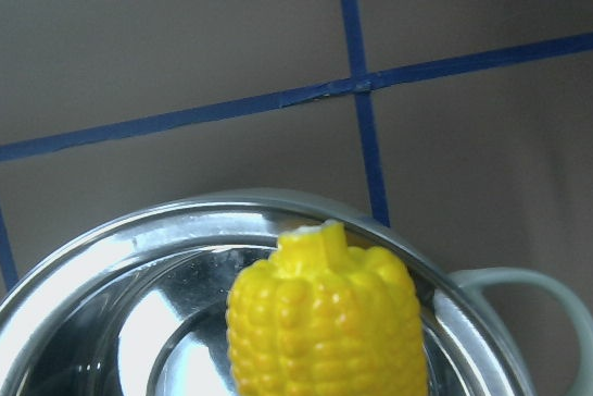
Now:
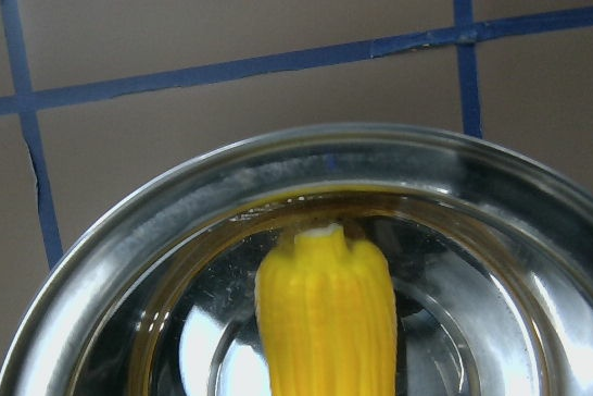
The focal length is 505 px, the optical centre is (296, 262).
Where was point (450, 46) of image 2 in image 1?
[348, 94]
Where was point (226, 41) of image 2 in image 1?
[153, 98]
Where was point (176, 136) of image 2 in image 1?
[114, 182]
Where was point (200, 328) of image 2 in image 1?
[137, 351]
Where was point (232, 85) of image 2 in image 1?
[161, 135]
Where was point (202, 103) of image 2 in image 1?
[135, 153]
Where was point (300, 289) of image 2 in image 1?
moved
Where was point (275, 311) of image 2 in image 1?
moved
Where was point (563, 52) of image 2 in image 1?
[447, 96]
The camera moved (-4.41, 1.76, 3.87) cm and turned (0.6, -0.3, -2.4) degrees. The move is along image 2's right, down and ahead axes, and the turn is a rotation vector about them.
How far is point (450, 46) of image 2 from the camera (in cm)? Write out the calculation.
In image 1: (348, 94)
Lens distortion: small
With the camera's turn undone = (348, 94) rotated by (-0.6, 0.3, 2.4) degrees = (357, 102)
Shift in x = 357 - 450 = -93 px
Pixels from centre = 357 - 296 = 61 px
Depth = (focal length · move right - pixels from centre · move ahead) / shift = (505 · (-4.41) - 61 · 3.87) / (-93) = (-2227.05 - 236.07) / (-93) = -2463.12 / (-93) = 26.5 cm
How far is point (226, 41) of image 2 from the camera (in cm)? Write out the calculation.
In image 1: (153, 98)
Lens distortion: small
With the camera's turn undone = (153, 98) rotated by (-0.6, 0.3, 2.4) degrees = (163, 98)
Shift in x = 163 - 226 = -63 px
Pixels from centre = 163 - 296 = -133 px
Depth = (focal length · move right - pixels from centre · move ahead) / shift = (505 · (-4.41) - (-133) · 3.87) / (-63) = (-2227.05 - (-514.71)) / (-63) = -1712.34 / (-63) = 27.2 cm
